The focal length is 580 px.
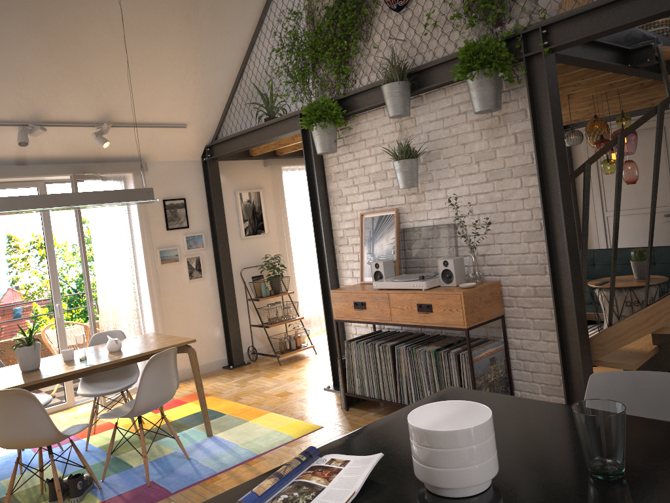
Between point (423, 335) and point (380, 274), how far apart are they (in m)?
0.56

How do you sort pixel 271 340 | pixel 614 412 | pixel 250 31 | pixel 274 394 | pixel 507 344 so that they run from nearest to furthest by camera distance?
pixel 614 412 → pixel 507 344 → pixel 274 394 → pixel 250 31 → pixel 271 340

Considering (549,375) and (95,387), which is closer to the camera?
(549,375)

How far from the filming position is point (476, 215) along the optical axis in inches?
159

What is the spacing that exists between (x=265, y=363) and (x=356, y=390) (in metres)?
2.29

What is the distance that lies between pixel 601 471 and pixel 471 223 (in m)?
2.97

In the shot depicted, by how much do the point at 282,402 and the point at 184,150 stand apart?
9.71ft

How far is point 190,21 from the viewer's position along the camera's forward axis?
17.0 feet

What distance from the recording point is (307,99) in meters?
4.84

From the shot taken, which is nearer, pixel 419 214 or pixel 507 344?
pixel 507 344

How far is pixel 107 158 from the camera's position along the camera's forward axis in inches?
231

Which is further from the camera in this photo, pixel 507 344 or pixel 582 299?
pixel 507 344

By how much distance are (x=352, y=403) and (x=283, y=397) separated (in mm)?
772

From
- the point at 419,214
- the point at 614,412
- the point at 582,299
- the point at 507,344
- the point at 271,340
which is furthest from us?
the point at 271,340

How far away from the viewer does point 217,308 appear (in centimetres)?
660

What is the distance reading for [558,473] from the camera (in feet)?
4.05

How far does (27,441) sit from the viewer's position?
3.25m

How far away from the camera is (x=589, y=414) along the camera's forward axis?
1249 millimetres

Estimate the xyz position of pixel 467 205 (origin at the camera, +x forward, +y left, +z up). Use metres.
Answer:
(4.08, -0.93, 0.15)

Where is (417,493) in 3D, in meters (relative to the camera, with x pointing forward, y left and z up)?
(1.22, -0.17, -0.56)

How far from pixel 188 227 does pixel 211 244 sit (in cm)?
34

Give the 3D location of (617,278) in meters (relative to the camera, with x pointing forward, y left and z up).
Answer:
(5.55, -2.71, -0.50)

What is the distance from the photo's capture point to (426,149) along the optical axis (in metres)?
4.29
